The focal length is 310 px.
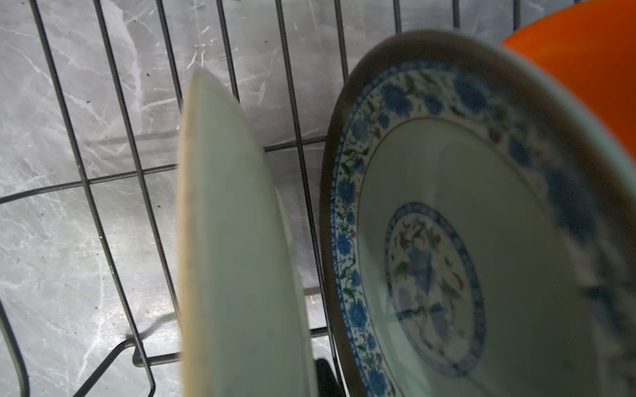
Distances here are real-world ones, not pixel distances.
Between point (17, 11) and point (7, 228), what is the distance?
111 mm

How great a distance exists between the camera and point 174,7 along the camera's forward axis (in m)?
0.15

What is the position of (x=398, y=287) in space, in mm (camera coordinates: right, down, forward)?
(32, 33, 126)

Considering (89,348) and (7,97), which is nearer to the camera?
(7,97)

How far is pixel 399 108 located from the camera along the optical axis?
10.2cm

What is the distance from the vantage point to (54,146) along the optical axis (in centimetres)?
15.6

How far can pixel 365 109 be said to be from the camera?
12.0 cm

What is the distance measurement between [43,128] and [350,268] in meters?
0.18

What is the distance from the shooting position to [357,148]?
0.448ft

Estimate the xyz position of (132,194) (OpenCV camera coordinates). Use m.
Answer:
(-0.106, -0.002, 0.166)

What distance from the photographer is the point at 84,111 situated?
6.07 inches

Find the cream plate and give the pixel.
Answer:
(237,265)

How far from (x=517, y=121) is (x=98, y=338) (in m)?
0.23

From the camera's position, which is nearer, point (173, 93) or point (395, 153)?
point (395, 153)

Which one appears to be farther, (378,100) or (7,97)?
(7,97)

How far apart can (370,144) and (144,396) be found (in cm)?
20.9

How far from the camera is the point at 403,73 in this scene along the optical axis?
3.64 inches

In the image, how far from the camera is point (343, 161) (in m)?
0.15
